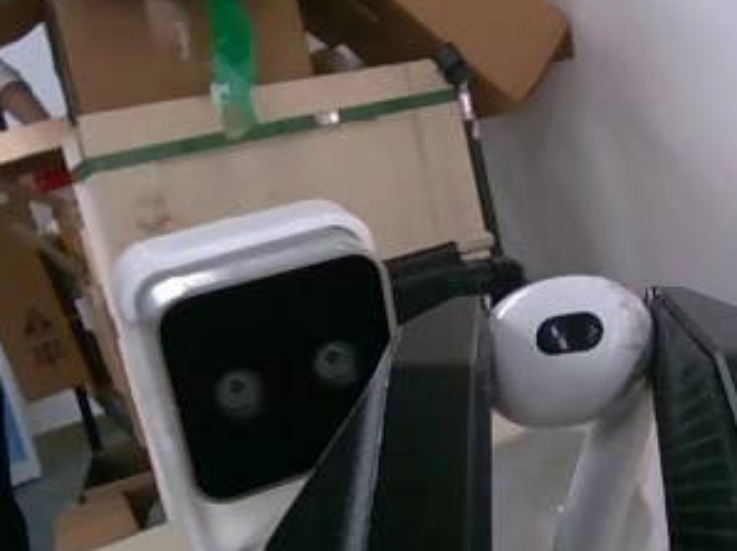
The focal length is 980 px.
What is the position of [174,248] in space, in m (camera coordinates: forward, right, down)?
(0.173, -0.033, -0.005)

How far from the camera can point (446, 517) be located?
0.211ft

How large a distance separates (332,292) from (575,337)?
0.267ft

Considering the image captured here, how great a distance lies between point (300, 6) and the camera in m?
1.225

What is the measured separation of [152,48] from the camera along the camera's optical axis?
107.8 cm

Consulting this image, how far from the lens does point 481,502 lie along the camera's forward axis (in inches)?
2.57

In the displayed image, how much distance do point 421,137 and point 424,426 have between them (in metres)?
1.070

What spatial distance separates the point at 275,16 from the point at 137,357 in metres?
0.978

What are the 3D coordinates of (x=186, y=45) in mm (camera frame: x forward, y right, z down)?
(1086, -192, -247)

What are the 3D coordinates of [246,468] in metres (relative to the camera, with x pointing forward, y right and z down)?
(0.171, -0.020, 0.033)

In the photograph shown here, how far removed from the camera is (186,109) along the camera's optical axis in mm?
1053

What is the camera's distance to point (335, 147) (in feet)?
3.607

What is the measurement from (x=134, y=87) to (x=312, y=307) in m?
0.956

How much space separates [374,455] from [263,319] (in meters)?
0.101

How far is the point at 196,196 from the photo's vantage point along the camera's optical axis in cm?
106.4

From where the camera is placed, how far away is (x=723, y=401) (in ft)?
0.232

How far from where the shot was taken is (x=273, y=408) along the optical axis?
0.172 metres
